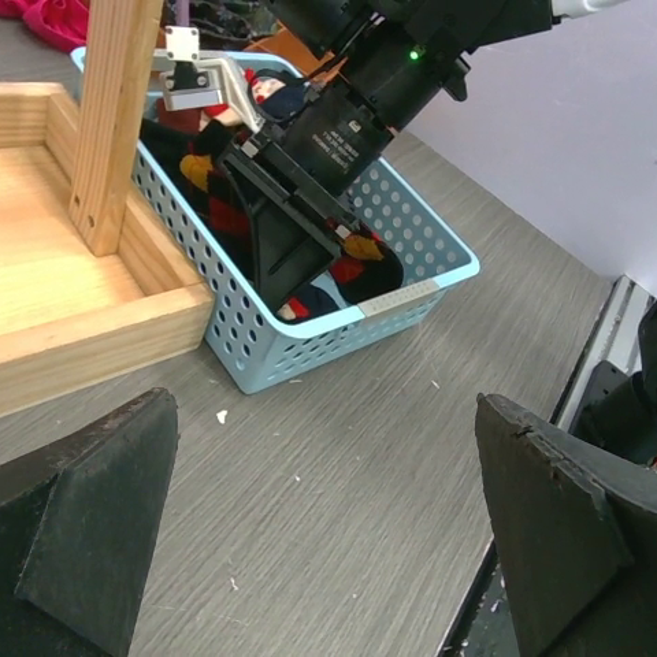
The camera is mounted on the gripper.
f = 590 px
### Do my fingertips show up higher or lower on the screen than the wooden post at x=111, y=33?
lower

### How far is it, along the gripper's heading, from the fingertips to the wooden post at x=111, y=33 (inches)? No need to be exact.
10 inches

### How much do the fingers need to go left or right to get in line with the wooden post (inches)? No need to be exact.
5 inches left

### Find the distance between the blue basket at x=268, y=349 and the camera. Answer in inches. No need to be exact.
14 inches

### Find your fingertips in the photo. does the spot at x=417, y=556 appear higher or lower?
lower

